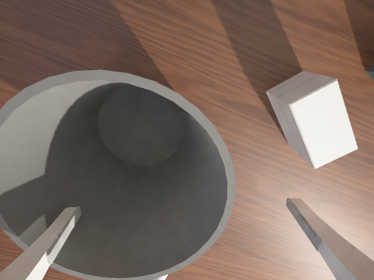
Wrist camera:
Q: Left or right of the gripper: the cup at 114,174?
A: Left.
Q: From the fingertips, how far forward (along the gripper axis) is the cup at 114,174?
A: Roughly 4.0 cm.
